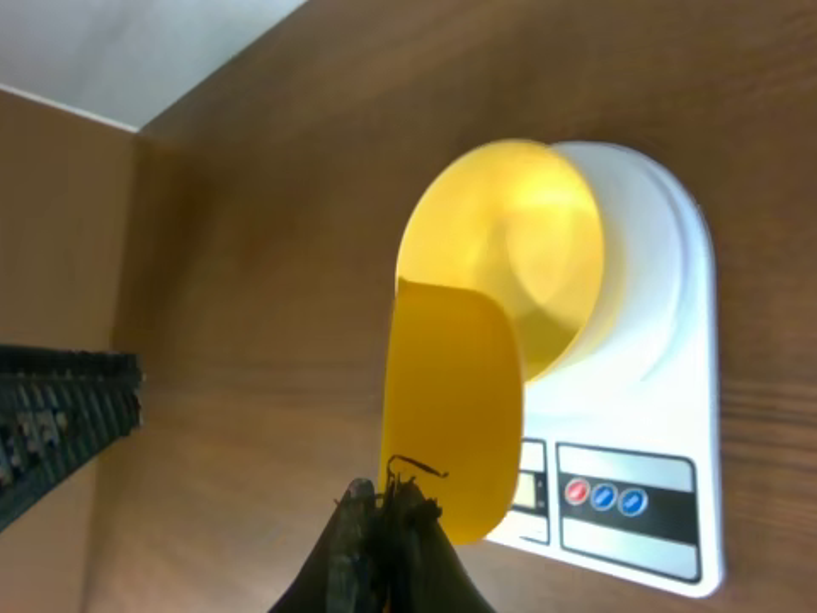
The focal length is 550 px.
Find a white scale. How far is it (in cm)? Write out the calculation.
Position in the image: (617, 504)
Edge pixels: (603, 571), (670, 173)
Apparent size = sqrt((670 - 603)**2 + (571 - 173)**2) = 404 px
Actual size ~ 19.7 cm
Depth = focal length * actual size / apparent size = 550 * 19.7 / 404 = 26.8 cm
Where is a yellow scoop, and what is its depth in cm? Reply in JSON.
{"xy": [499, 271], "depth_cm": 30.6}
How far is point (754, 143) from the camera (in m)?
0.26
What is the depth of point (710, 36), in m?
0.28
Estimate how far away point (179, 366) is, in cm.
68.9
